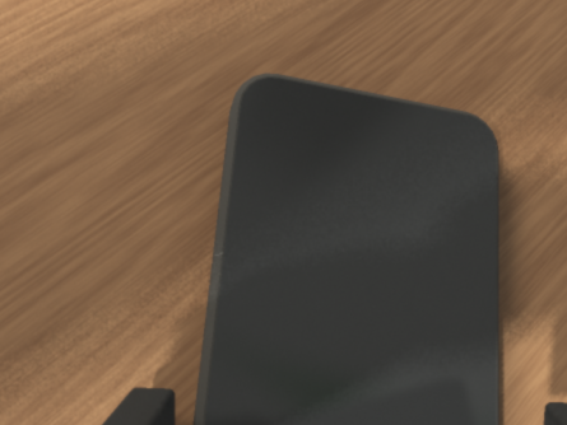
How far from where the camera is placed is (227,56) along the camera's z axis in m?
0.146

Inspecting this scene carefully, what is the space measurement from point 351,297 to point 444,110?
0.195 feet

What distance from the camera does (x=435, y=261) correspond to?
5.51 inches

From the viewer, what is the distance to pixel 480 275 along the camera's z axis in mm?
142

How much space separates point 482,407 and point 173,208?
9.3 centimetres

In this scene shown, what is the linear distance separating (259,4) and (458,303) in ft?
0.322

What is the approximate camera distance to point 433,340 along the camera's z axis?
0.136 meters

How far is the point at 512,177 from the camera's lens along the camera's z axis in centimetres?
16.0

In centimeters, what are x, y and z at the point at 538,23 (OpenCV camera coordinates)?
(8.4, -6.3, 17.3)

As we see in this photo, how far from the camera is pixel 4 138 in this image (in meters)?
0.130

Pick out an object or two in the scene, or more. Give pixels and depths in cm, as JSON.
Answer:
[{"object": "phone", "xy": [352, 269], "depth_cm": 13.5}]

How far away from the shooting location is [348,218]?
0.137 m

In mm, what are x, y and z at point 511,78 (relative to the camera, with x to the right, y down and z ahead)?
(72, -43, 167)

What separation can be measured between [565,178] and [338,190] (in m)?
0.079

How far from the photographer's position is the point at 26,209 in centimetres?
12.8
